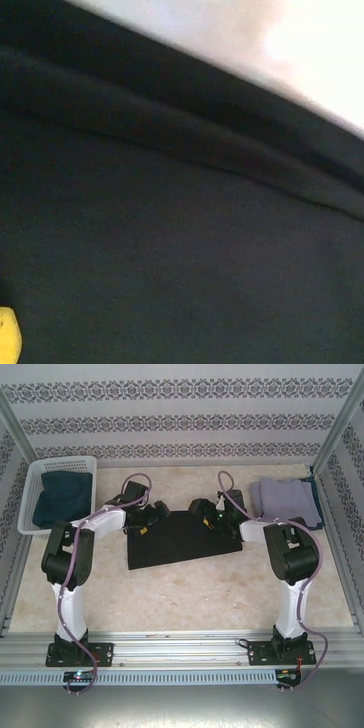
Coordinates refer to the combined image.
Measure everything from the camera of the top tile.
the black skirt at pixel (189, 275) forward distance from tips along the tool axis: 4 cm
